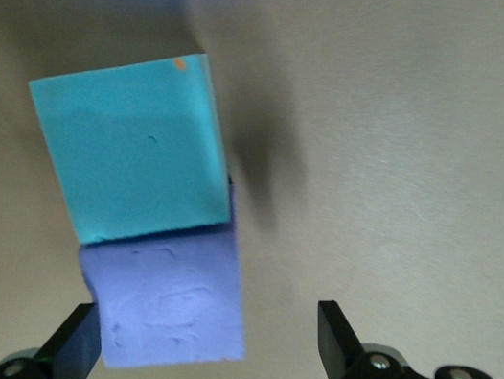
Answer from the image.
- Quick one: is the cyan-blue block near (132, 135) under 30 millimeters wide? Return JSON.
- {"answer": false}
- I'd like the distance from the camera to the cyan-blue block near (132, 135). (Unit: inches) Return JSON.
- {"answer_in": 5.1}
